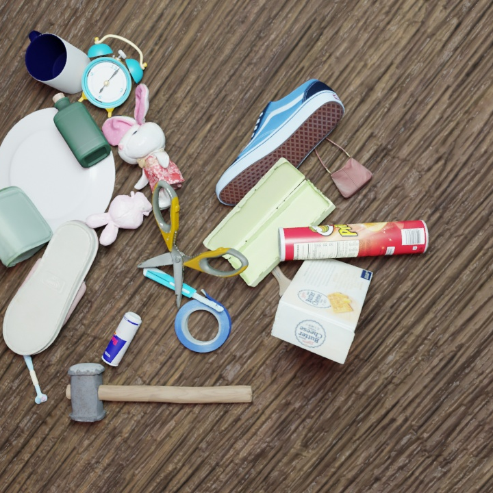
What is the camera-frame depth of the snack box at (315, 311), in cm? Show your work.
Edge pixels: (336, 259), (306, 350)
Real size across the view ≈ 13.7 cm
Size in the image = √((336 - 306)² + (350 - 259)²) = 96 px
Focal length ≈ 630 px
Distance = focal length · real size / size in the image = 630 · 13.7 / 96 = 89.9 cm
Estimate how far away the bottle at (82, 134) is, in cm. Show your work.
Edge pixels: (57, 93), (100, 162)
Real size across the view ≈ 13.9 cm
Size in the image = √((100 - 57)² + (162 - 93)²) = 81 px
Distance = focal length · real size / size in the image = 630 · 13.9 / 81 = 108.1 cm
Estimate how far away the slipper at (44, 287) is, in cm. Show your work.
Edge pixels: (88, 226), (12, 351)
Real size across the view ≈ 26.0 cm
Size in the image = √((88 - 12)² + (351 - 226)²) = 146 px
Distance = focal length · real size / size in the image = 630 · 26.0 / 146 = 112.2 cm
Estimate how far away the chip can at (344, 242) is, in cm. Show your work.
Edge pixels: (279, 244), (428, 236)
Real size across the view ≈ 22.6 cm
Size in the image = √((428 - 279)² + (244 - 236)²) = 149 px
Distance = focal length · real size / size in the image = 630 · 22.6 / 149 = 95.6 cm
